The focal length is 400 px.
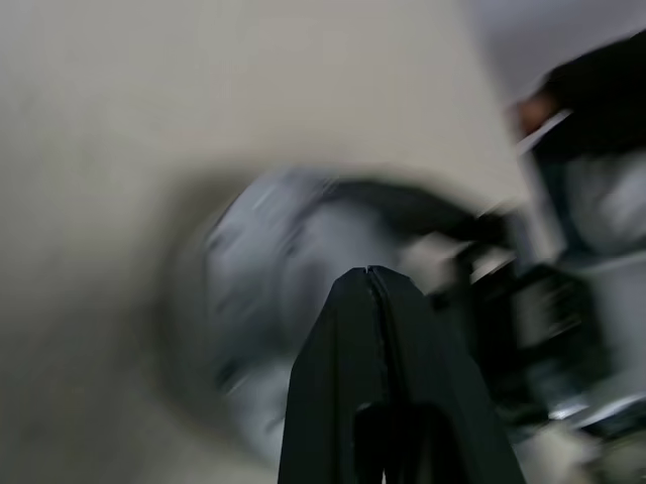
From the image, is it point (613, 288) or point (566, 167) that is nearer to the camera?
point (613, 288)

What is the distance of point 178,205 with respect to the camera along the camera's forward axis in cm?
13.4

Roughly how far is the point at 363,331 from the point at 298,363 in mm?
12

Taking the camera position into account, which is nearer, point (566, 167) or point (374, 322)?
point (374, 322)

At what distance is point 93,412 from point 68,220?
5.2 centimetres

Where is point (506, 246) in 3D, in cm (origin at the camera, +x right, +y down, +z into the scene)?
(6.9, 0.1, 14.9)

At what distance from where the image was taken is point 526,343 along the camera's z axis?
0.13m

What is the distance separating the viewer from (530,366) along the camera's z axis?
12.5 cm

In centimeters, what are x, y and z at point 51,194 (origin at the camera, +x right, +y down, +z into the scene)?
(-7.5, -1.4, 10.8)

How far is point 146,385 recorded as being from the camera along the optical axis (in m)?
0.11

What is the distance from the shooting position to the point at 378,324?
71 millimetres

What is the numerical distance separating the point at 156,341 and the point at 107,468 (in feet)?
0.11

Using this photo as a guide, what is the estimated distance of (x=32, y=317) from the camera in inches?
3.80

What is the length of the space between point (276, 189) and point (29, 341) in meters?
0.07

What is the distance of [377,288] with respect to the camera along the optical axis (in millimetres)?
79

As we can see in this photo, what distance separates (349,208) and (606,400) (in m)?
0.10

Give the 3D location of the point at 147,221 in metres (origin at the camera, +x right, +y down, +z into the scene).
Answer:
(-0.055, -0.007, 0.124)

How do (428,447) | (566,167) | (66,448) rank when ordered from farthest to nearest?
(566,167)
(66,448)
(428,447)

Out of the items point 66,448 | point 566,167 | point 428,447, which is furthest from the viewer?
point 566,167

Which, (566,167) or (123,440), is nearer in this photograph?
(123,440)

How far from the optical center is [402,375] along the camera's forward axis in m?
0.06

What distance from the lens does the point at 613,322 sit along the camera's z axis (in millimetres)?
112

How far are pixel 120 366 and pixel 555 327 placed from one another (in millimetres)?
129
